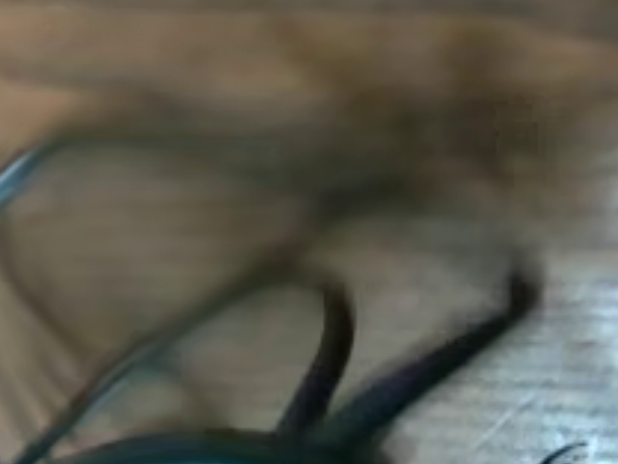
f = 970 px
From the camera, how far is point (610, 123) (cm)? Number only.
14.2
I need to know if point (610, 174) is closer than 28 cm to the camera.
Yes
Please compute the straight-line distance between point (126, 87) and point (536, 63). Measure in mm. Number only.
92
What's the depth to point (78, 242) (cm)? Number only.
22.4
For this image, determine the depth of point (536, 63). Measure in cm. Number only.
14.8
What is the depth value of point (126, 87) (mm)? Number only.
205
